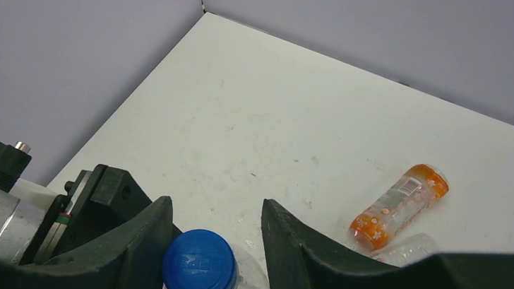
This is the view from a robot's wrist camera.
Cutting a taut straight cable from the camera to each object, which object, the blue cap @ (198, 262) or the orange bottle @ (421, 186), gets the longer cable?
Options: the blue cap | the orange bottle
the orange bottle
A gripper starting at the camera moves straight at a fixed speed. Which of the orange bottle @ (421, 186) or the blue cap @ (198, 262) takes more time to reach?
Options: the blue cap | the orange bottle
the orange bottle
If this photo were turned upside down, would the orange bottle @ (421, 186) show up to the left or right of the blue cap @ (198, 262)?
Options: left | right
left
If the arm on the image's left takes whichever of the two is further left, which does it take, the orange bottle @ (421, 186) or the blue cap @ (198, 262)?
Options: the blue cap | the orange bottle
the blue cap
